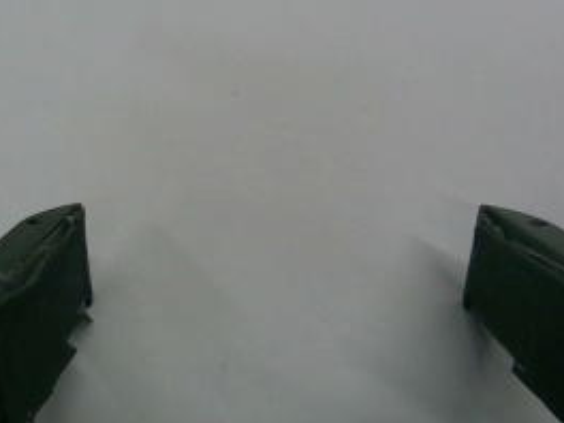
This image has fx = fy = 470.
the point at (x=518, y=293) vs the point at (x=336, y=186) nearer	the point at (x=518, y=293)
the point at (x=148, y=319) or the point at (x=528, y=114) in front	the point at (x=148, y=319)
farther object (the point at (x=73, y=319) | the point at (x=107, y=99))	the point at (x=107, y=99)
the point at (x=353, y=167) z-depth	12.2 cm
the point at (x=518, y=293) to the point at (x=107, y=99) dist	10.8 cm
3D dist the point at (x=73, y=319) to the point at (x=148, y=319)	2.1 cm
estimated 3D distance, the point at (x=353, y=167) to the point at (x=336, y=186)	0.8 cm
